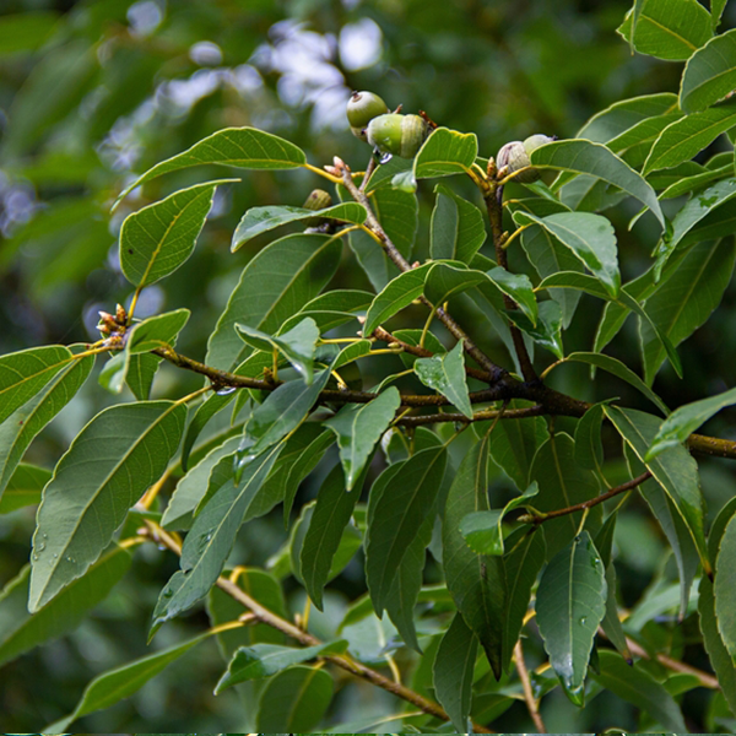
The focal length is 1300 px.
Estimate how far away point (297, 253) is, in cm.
41.1
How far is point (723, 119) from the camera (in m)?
0.368
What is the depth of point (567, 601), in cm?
35.6
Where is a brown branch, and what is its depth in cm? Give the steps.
Location: (312, 639)
Opposite edges: (147, 534), (491, 732)
Apparent size = sqrt((491 - 147)**2 + (732 - 534)**2) = 397 px
True size ~ 15.5 cm
Depth = focal length * true size / apparent size = 1300 * 15.5 / 397 = 50.8 cm
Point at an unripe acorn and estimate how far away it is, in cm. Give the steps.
Location: (398, 134)
Opposite edges: (367, 133), (427, 134)
Apparent size = sqrt((427 - 367)**2 + (134 - 133)**2) = 60 px
True size ~ 1.7 cm
Depth = focal length * true size / apparent size = 1300 * 1.7 / 60 = 36.8 cm
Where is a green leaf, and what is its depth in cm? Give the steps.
Location: (471, 567)
Opposite edges: (469, 452), (496, 675)
Apparent size = sqrt((496 - 469)**2 + (675 - 452)**2) = 225 px
True size ~ 6.4 cm
Depth = focal length * true size / apparent size = 1300 * 6.4 / 225 = 37.0 cm
